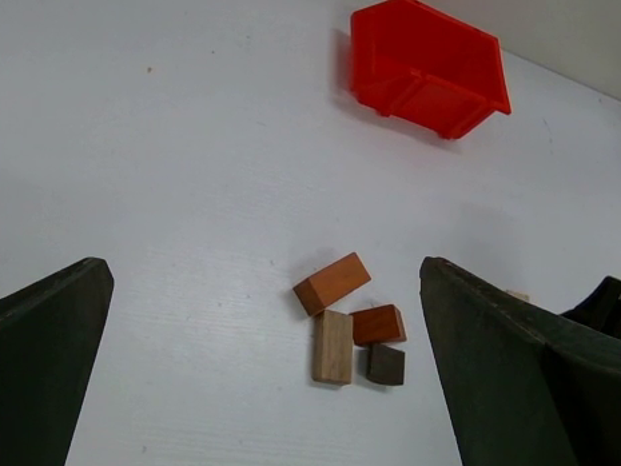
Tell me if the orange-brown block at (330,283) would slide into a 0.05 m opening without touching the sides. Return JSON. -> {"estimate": true}
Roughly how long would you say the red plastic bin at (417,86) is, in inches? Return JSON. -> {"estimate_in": 7.8}
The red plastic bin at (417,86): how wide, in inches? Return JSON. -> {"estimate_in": 5.2}
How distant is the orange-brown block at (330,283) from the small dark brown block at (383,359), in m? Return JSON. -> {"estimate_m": 0.082}
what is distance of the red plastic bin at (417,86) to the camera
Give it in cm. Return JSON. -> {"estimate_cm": 56.1}
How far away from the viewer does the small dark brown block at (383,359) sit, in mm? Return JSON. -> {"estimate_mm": 455}
